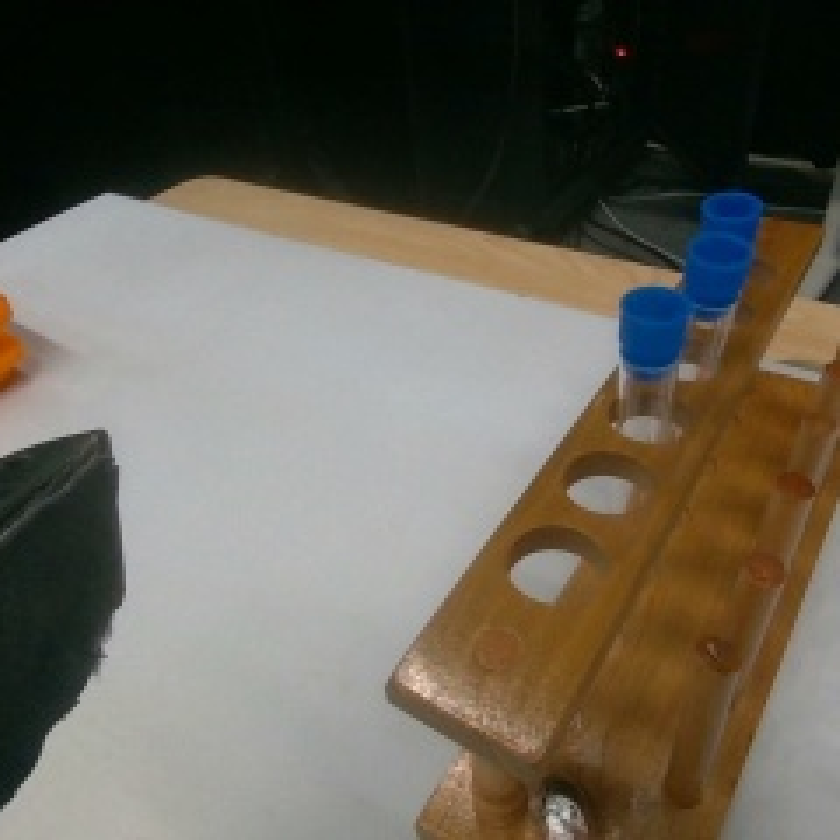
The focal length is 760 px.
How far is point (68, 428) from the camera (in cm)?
38.2
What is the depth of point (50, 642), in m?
0.074
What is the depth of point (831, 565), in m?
0.265
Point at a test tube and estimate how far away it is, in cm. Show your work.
Location: (656, 306)
Opposite edges: (622, 364), (678, 366)
Size in the image = √((678 - 622)² + (366 - 364)²) = 56 px
Real size ≈ 1.3 cm
Depth = focal length × real size / size in the image = 760 × 1.3 / 56 = 17.6 cm
